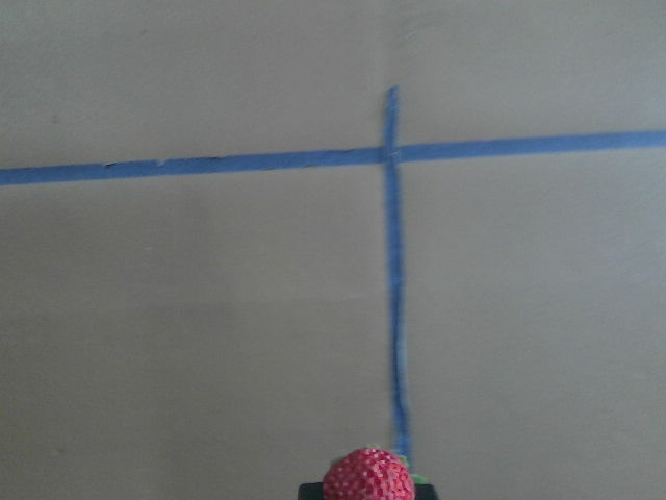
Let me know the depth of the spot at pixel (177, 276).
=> Looks like 0.308 metres.
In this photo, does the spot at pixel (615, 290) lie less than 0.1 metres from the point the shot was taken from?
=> No
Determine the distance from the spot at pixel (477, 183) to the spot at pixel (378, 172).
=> I'd say 0.065 metres.
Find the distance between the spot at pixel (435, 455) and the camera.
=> 0.306 metres, roughly.
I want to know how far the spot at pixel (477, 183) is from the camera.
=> It's roughly 0.315 metres from the lens.
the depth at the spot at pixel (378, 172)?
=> 0.314 metres.
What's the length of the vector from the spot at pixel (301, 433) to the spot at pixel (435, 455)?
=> Looks like 0.086 metres.
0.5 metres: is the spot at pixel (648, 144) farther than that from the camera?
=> No
